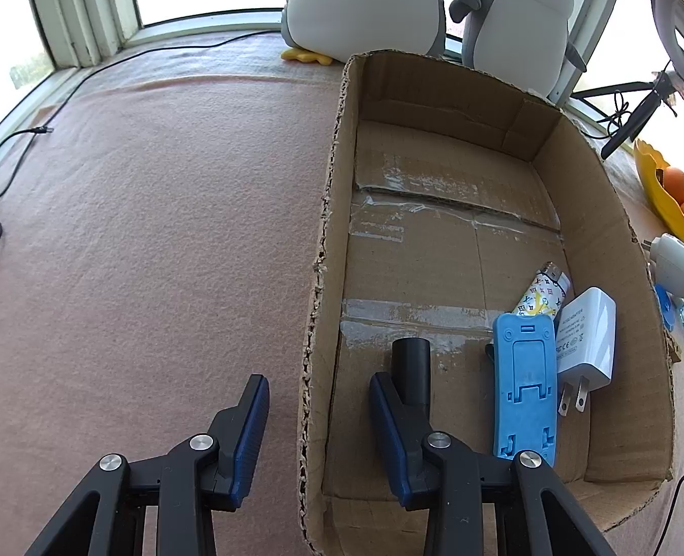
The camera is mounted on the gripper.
<question>Compute the norm of the vector from the cardboard box at pixel x=323, y=248 to point x=102, y=214. I need it in centimetres.</question>
<answer>17.1</answer>
<question>Checking: how far is the cardboard box at pixel x=323, y=248 from my camera right now, in centimetres?</question>
<answer>8.8</answer>
<question>Need to know if point x=362, y=533 is further from the camera than point x=220, y=503. Write 1 for yes and 0 for no.</question>
<answer>1</answer>
<question>How much further away from here is point x=309, y=230 than point x=556, y=356, in centimetres?</question>
<answer>4.5</answer>
<question>Estimate how far from the lens point x=294, y=85 is. I need it in centimetres.</question>
<answer>24.4</answer>
<question>Depth estimate for point x=572, y=427, please. I need it in centimetres.</question>
<answer>12.4</answer>
<question>Estimate how far from the lens point x=102, y=214 is. I need it in centimetres.</question>
<answer>15.8</answer>
